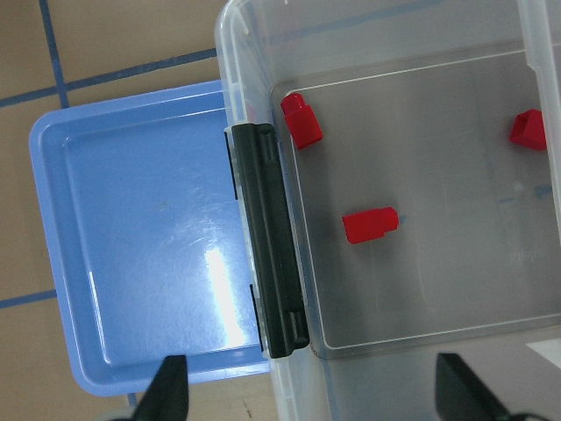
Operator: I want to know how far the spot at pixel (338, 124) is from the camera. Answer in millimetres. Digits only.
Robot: 471
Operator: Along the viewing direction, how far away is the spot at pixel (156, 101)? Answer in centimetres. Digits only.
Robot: 45.1
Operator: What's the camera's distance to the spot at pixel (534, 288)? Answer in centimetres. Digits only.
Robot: 46.9
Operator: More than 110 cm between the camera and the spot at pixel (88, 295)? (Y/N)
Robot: N
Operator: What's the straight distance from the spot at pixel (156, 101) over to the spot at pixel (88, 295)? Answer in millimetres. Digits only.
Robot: 244
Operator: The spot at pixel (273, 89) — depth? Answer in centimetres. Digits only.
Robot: 47.3
